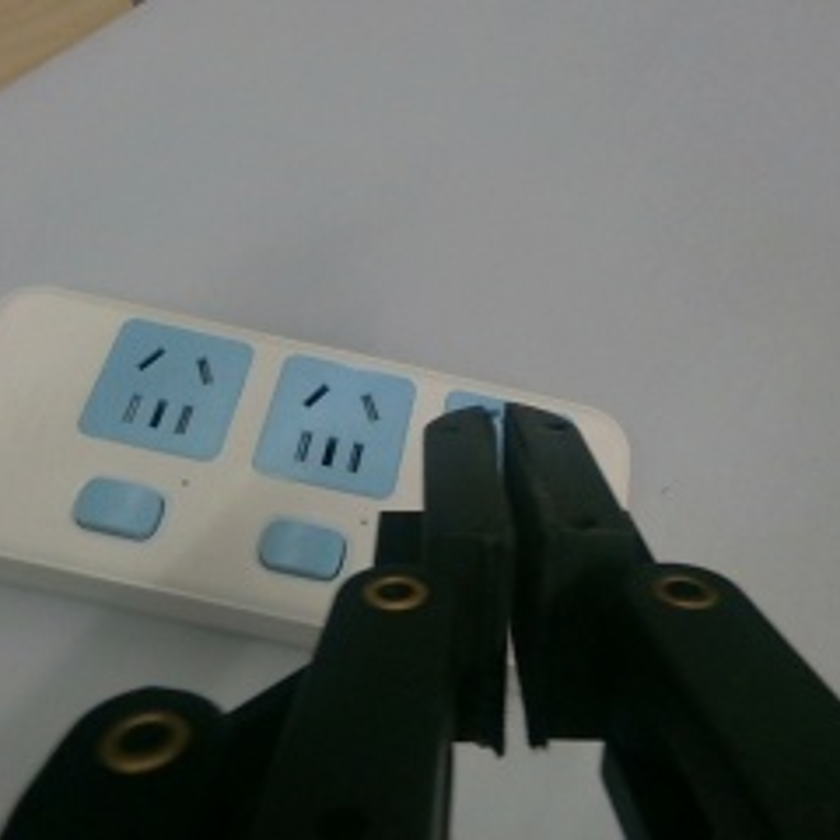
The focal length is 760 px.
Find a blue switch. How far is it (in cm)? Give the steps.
Location: (117, 509)
Edges: (77, 497), (158, 518)
Span in pixels = sqrt((158 - 77)^2 + (518 - 497)^2) = 84 px
Physical span: about 1.9 cm
Depth = focal length * physical span / span in pixels = 760 * 1.9 / 84 = 17.2 cm
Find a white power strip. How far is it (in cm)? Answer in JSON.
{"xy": [162, 460], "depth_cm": 17.7}
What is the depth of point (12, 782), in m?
0.168
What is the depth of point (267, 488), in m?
0.177
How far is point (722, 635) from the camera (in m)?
0.065
